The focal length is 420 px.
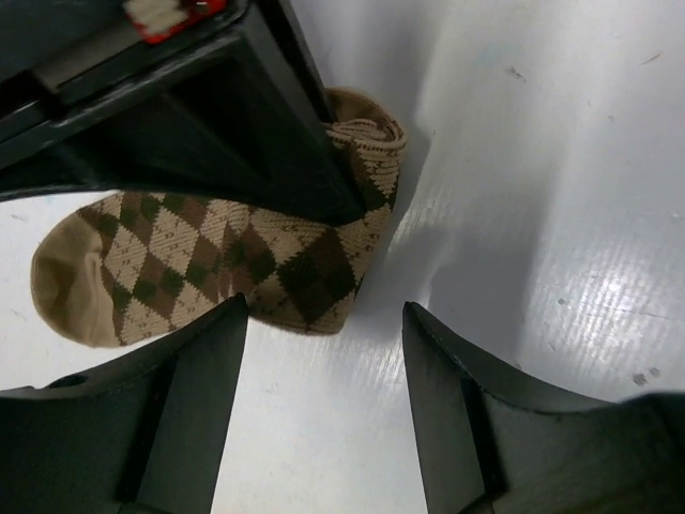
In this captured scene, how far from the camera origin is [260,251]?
16.8 cm

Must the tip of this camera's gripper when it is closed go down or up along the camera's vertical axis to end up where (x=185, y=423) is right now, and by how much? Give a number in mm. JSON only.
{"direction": "down", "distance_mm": 19}

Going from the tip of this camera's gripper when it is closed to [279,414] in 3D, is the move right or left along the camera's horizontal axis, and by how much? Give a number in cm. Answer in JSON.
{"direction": "left", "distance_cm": 2.4}

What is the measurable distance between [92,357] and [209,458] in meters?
0.181

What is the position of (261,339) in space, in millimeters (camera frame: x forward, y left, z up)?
(200, 38, -38)

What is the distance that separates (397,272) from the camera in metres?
0.170

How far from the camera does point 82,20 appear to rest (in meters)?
0.077

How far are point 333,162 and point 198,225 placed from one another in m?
0.094

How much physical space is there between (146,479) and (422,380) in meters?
0.072

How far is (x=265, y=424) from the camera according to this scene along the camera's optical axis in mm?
206

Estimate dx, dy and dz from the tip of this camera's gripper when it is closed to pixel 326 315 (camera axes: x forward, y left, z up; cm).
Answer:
(1.0, -0.1, -0.3)

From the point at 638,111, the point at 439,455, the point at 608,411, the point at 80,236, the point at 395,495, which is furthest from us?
the point at 80,236

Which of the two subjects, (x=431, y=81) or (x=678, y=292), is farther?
(x=431, y=81)

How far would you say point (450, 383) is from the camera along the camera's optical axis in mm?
88

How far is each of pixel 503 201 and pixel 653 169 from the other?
4.6 centimetres

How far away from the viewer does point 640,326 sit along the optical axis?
0.139 meters

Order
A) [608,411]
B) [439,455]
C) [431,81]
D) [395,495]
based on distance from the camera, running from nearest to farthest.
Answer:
[608,411] < [439,455] < [431,81] < [395,495]

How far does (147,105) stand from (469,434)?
10.3 centimetres

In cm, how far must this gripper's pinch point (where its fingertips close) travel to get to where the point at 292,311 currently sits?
1.7

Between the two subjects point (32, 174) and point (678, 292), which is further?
point (678, 292)

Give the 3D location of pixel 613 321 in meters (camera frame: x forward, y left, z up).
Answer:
(0.142, -0.094, -0.021)

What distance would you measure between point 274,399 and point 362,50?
6.30 inches

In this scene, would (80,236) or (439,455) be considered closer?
(439,455)

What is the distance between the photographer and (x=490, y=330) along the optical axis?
159 millimetres

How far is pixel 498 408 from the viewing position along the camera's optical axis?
0.062 meters

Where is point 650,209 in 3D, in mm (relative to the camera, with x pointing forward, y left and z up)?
(135, -100, 16)

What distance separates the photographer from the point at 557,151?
143mm
